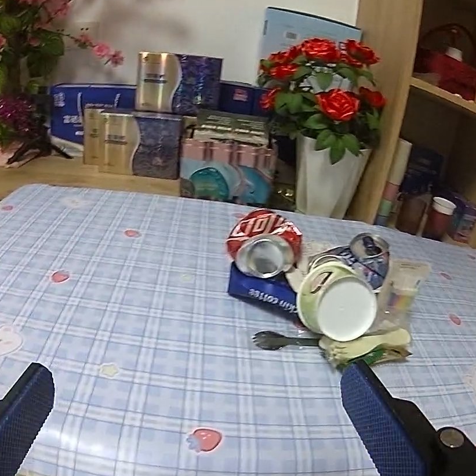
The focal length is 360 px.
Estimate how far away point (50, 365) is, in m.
0.331
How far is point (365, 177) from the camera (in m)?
0.765
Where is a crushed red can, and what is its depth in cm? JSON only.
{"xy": [260, 222], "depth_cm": 46.9}
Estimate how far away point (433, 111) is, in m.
0.878
